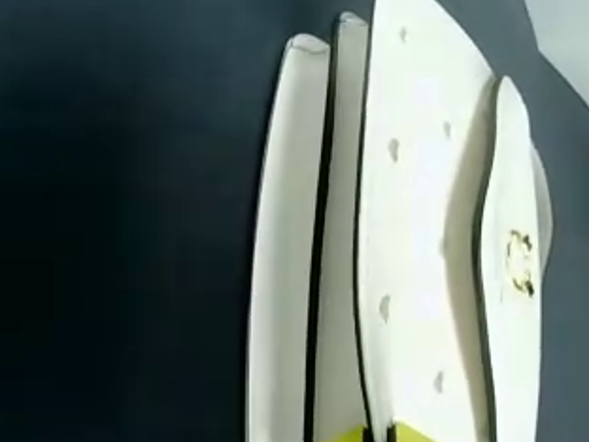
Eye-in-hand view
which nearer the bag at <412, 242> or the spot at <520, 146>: the bag at <412, 242>
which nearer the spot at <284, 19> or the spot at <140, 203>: the spot at <140, 203>
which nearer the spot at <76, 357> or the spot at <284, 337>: the spot at <76, 357>
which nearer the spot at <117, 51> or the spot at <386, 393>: the spot at <386, 393>
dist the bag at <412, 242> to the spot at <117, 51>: 0.128 m
